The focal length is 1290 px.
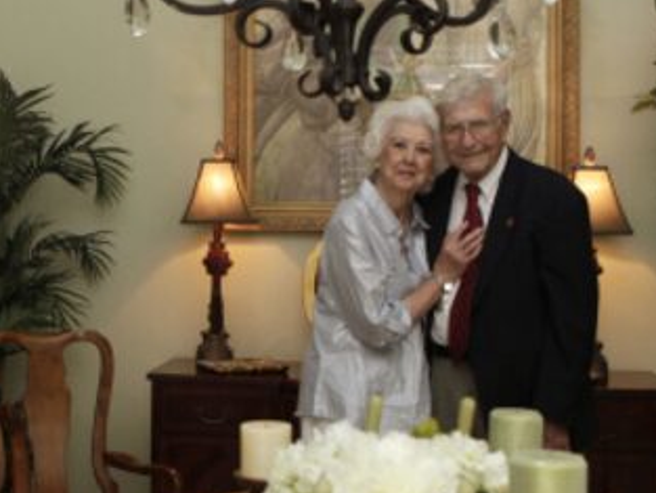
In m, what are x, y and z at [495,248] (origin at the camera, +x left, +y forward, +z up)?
(-0.43, 3.47, 0.00)

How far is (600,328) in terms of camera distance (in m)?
4.64

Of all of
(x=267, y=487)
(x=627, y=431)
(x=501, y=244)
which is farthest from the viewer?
(x=627, y=431)

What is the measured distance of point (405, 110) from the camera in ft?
11.5

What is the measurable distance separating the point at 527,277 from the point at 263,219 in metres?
1.46

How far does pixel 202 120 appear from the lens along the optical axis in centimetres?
476

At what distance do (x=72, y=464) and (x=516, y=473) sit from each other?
12.9ft

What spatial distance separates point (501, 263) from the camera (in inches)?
136

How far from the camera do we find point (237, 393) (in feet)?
14.0

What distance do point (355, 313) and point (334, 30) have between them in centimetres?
110

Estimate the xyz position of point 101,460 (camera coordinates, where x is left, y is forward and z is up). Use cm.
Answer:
(62, 352, -59)

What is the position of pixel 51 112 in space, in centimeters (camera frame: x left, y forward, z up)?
(105, 480, 51)

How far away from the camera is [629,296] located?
463 cm

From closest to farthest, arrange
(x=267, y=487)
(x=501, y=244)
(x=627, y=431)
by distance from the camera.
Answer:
(x=267, y=487)
(x=501, y=244)
(x=627, y=431)

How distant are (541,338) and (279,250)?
4.87 feet

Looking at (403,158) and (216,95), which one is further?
(216,95)

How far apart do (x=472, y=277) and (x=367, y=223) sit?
31cm

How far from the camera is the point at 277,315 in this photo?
15.5ft

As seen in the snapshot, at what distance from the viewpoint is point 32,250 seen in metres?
4.62

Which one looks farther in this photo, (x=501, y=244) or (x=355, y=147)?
(x=355, y=147)

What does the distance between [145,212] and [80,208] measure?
25cm

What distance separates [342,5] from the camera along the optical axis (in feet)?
7.99

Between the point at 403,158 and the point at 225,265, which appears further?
the point at 225,265
